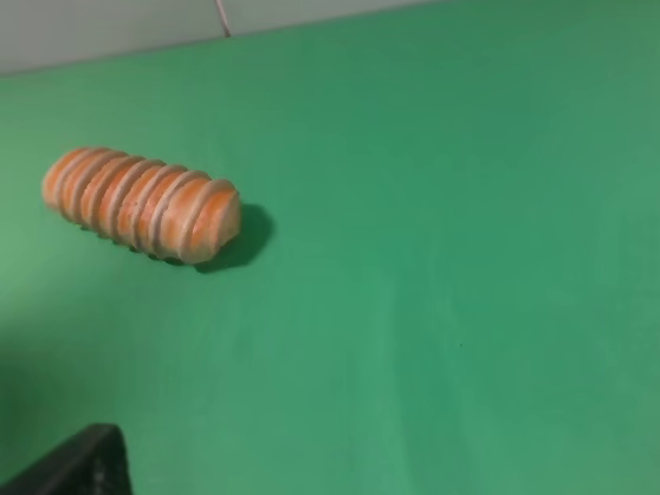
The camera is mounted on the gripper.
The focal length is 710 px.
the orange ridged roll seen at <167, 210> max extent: 5.4 inches
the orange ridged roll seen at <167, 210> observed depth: 17.5 inches
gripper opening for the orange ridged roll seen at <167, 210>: 2.3 inches
